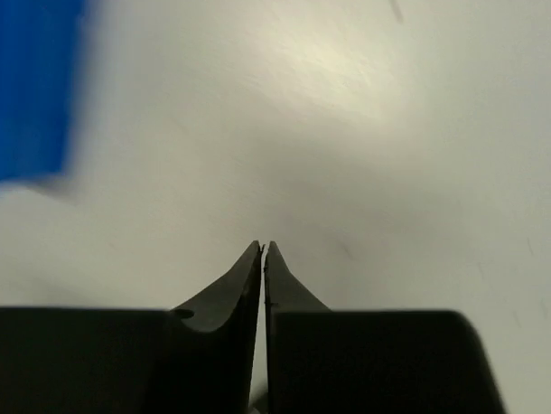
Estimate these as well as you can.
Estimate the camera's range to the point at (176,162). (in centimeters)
I'd estimate 29.5 centimeters.

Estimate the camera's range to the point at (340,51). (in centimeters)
I'd estimate 25.5 centimeters.

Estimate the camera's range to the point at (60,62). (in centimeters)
I'd estimate 27.7 centimeters.

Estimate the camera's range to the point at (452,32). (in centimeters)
I'd estimate 24.2 centimeters.

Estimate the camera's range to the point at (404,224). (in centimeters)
I'd estimate 28.2 centimeters.

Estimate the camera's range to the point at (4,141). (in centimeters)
I'd estimate 25.5 centimeters.

